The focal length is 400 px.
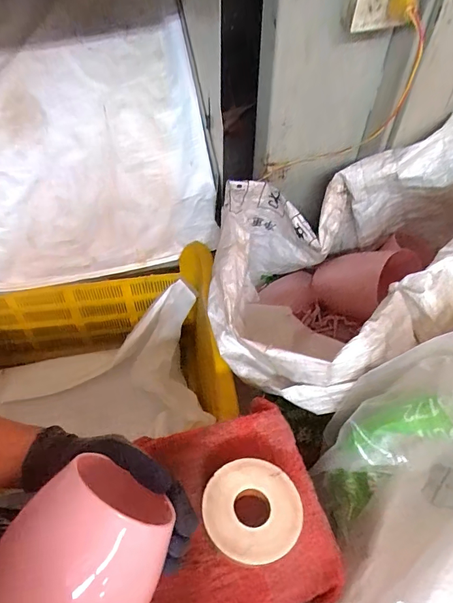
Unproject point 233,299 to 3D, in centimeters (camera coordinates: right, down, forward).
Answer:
(0.8, 0.0, 58.6)

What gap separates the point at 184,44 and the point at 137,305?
20.86 inches

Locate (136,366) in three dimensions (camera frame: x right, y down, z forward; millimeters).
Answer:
(-203, 147, 868)

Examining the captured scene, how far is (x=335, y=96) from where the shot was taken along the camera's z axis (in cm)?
75.4

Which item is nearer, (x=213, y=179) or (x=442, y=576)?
(x=442, y=576)

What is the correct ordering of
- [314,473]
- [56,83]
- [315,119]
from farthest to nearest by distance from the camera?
1. [56,83]
2. [315,119]
3. [314,473]

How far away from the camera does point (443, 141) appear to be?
0.728 m

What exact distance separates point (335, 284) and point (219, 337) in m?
0.348

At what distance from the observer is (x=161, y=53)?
34.31 inches

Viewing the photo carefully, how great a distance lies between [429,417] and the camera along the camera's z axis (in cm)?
41.5

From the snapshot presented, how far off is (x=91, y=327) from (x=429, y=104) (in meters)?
0.784

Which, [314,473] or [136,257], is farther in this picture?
[136,257]

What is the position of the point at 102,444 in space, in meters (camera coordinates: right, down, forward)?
(-0.123, 0.141, 0.373)

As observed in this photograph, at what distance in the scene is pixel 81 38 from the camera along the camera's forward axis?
0.860 m

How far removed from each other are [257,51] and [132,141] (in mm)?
302

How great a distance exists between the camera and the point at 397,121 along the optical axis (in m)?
0.753

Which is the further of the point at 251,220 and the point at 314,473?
the point at 251,220

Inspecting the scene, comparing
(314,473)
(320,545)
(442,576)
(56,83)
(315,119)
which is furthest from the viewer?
(56,83)

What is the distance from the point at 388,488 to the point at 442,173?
1.778ft

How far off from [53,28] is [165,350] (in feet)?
2.247

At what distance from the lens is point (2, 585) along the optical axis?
0.862ft

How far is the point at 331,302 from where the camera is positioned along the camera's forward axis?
34.48 inches

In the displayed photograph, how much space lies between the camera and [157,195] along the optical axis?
0.873 m
